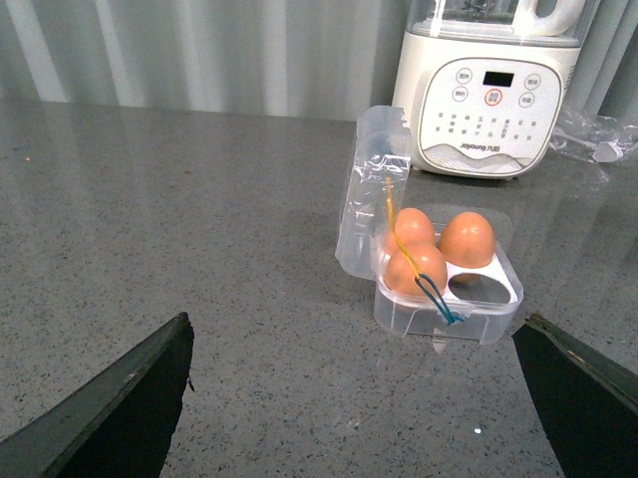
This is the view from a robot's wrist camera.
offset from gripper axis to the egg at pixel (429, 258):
Right by 2.6 inches and down by 2.9 inches
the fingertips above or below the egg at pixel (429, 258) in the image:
Below
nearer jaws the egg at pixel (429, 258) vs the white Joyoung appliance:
The egg
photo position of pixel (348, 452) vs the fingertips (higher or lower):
Lower
